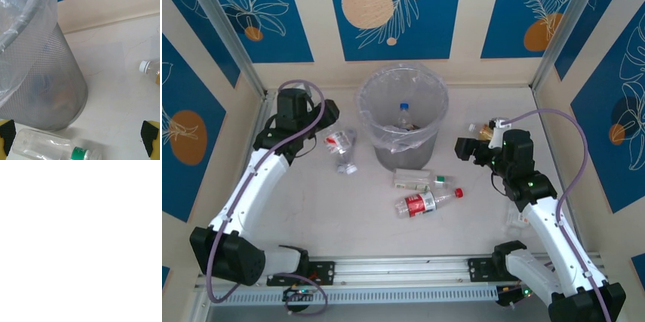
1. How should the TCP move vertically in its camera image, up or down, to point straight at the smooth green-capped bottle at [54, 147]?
Down.
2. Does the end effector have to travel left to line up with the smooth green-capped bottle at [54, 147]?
Yes.
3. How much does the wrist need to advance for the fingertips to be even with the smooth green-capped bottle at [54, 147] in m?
0.12 m.
